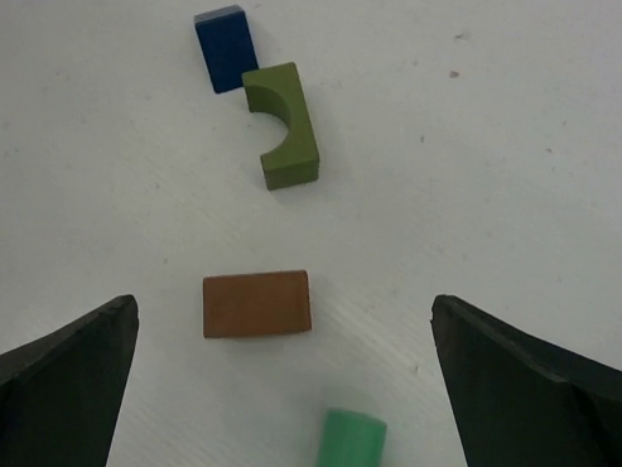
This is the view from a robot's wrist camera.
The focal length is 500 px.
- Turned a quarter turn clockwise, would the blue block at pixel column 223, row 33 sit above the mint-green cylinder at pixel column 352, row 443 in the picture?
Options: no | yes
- yes
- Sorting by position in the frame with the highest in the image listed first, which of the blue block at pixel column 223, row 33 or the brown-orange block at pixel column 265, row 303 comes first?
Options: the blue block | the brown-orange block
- the blue block
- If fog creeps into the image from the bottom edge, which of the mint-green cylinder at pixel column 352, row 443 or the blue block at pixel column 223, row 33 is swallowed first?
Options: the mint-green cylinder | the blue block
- the mint-green cylinder
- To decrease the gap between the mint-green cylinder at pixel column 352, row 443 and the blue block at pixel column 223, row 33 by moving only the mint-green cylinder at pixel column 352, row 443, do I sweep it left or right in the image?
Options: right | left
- left
